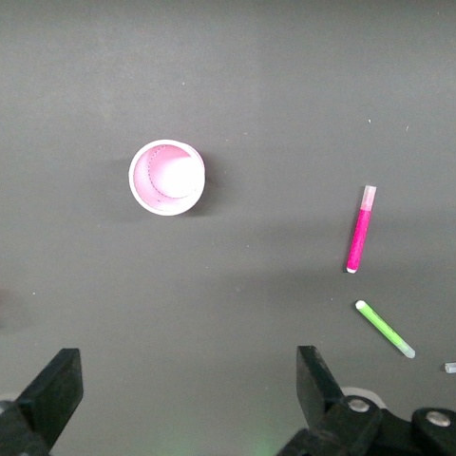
> What translation, sideways and vertical only, points the jaws at the pink marker in centimetres? Answer in a sentence.
Depth aside, aligning with the pink marker needs a move of 22.9 cm to the right and 4.6 cm up.
> The pink marker: how far in front of the fingers, along the direction the hand points in centimetres? Answer in a sentence.
The axial distance from the jaws to the pink marker is 37.8 cm.
> Which gripper-frame move puts the fingers right at the pink cup in centimetres? Answer in a sentence.
The gripper-frame move from the fingertips to the pink cup is 5.6 cm to the left, 12.3 cm up and 37.1 cm forward.
